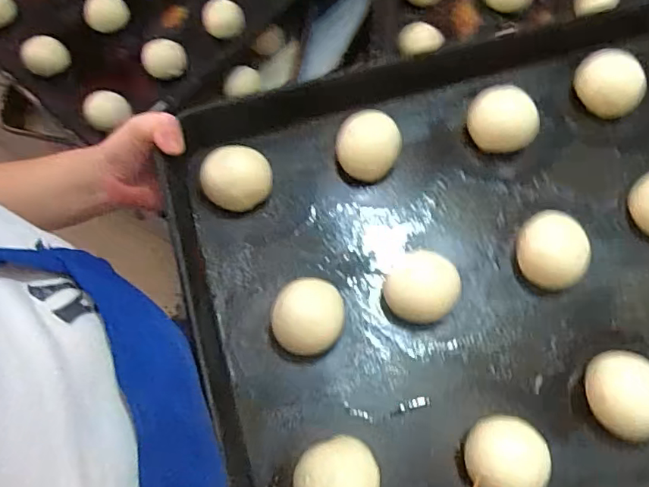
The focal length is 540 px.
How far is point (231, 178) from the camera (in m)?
0.441
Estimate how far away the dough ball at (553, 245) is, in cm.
43.2
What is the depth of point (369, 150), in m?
0.454
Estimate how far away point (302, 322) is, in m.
0.399
